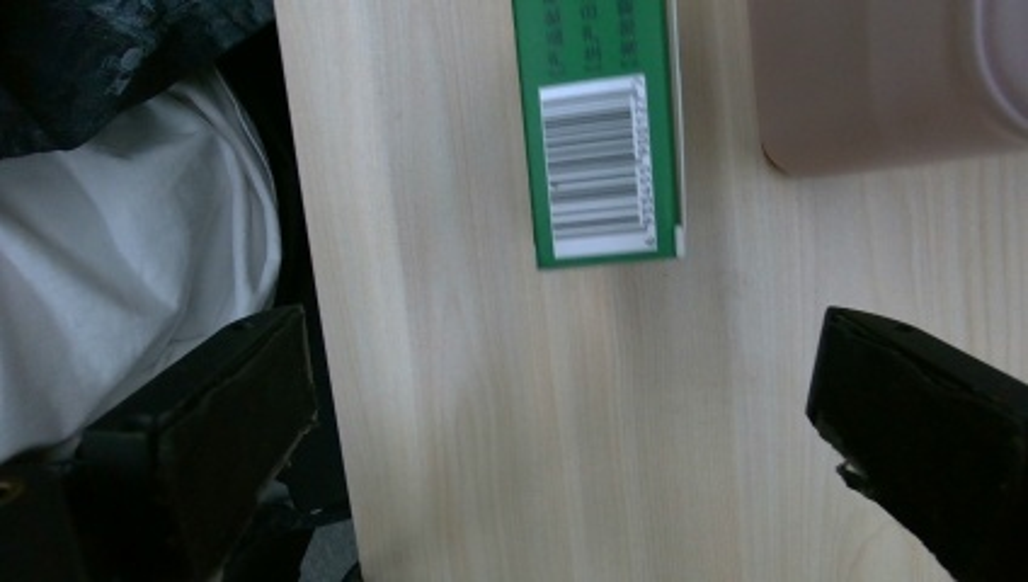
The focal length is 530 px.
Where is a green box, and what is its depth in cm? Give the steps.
Position in the image: (597, 44)
Opposite edges: (528, 134), (680, 123)
Apparent size = √((680 − 528)² + (134 − 123)²) = 152 px
Real size ≈ 2.7 cm
Distance = focal length × real size / apparent size = 530 × 2.7 / 152 = 9.4 cm
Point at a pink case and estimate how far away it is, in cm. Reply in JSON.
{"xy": [893, 76], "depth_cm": 13.7}
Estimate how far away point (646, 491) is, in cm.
25.1
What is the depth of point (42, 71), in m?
0.22
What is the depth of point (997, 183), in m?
0.22
